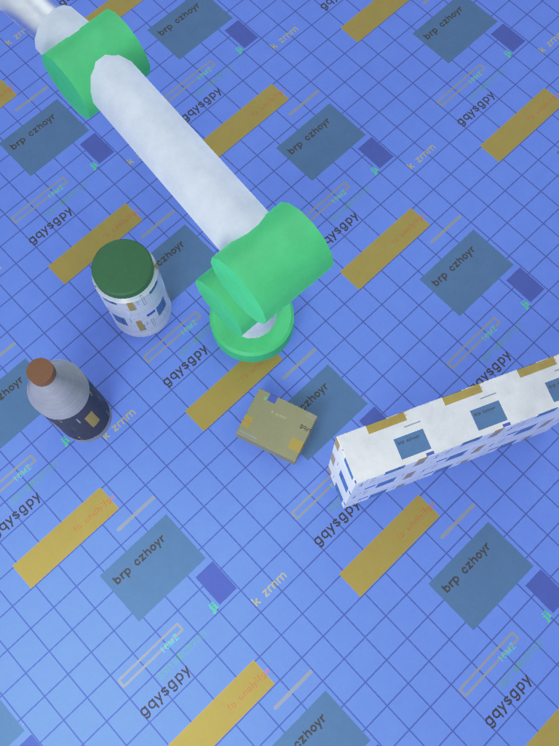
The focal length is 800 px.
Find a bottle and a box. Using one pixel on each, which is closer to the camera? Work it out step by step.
Bottle: pixel (68, 399), depth ~ 93.8 cm
Box: pixel (276, 426), depth ~ 106.9 cm
Compare the depths: 93.8 < 106.9
Closer to the camera: bottle
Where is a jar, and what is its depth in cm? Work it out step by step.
Pixel: (131, 287)
Edge pixels: (105, 303), (159, 272)
Size in pixels = sqrt((159 - 105)**2 + (303 - 272)**2) = 62 px
True size ~ 8.0 cm
Depth = focal length * true size / size in pixels = 800 * 8.0 / 62 = 103.2 cm
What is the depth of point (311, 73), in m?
1.26
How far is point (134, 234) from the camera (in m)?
1.18
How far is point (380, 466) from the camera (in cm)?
87.7
